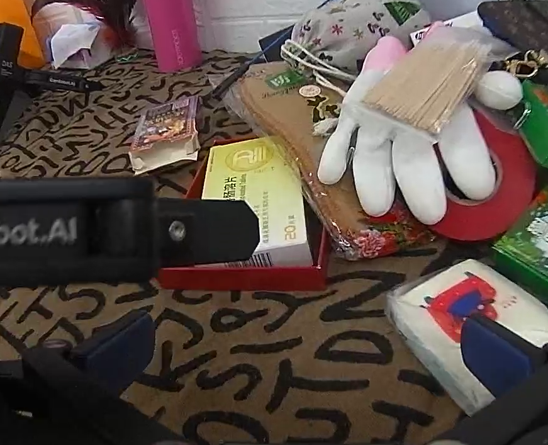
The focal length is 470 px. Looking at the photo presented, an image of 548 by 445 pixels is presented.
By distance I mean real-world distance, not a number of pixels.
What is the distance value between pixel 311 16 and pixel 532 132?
204 mm

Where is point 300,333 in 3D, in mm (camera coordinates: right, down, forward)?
(13, 55, 229)

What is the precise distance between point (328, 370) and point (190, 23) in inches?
20.25

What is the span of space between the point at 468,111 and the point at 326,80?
0.134 m

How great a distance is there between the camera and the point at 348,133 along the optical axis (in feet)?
0.897

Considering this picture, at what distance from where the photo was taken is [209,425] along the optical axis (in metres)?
0.196

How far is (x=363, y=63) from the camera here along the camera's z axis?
34.4cm

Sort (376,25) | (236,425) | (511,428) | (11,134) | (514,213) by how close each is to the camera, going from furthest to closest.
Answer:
1. (11,134)
2. (376,25)
3. (514,213)
4. (236,425)
5. (511,428)

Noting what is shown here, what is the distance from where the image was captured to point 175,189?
1.162ft

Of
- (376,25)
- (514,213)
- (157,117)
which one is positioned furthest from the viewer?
(157,117)

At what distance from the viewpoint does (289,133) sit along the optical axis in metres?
0.307

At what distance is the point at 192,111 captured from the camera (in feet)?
1.336

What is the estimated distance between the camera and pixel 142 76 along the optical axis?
606mm

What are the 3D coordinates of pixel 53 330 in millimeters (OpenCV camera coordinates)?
(-137, 67, 264)

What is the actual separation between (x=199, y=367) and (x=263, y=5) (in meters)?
0.480

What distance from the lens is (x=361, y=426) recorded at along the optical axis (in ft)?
0.587

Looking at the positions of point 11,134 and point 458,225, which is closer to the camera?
point 458,225

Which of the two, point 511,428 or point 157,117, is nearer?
point 511,428

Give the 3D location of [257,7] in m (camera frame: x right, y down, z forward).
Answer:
(-0.026, -0.276, 0.562)

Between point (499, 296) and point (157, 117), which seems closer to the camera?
point (499, 296)

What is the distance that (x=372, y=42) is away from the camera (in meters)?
0.337

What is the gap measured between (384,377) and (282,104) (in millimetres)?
208

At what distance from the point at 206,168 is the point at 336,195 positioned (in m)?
0.120
